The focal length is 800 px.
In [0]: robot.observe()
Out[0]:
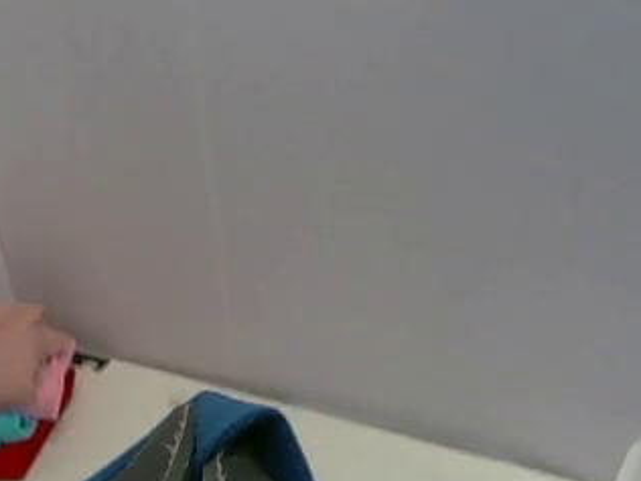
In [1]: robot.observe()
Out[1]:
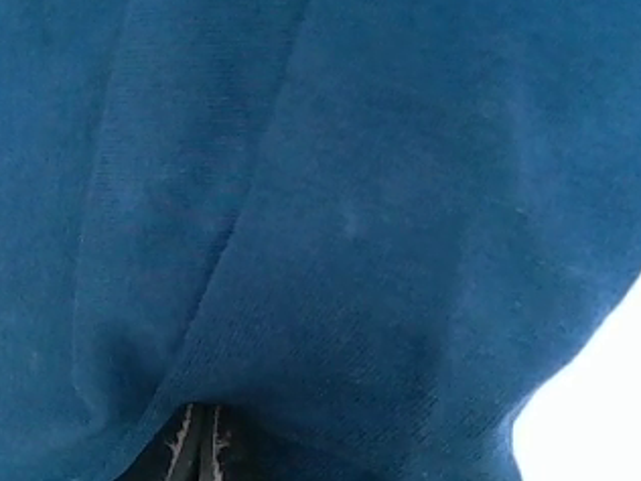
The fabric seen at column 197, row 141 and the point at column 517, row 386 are 2.5 inches apart.
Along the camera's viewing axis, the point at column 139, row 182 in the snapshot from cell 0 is 40.5 inches out.
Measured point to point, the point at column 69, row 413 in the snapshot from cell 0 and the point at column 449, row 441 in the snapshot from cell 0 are 20.7 inches apart.
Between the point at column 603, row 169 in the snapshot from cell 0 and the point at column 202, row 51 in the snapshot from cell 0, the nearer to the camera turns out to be the point at column 603, row 169 in the snapshot from cell 0.
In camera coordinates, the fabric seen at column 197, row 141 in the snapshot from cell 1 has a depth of 5.0 inches.
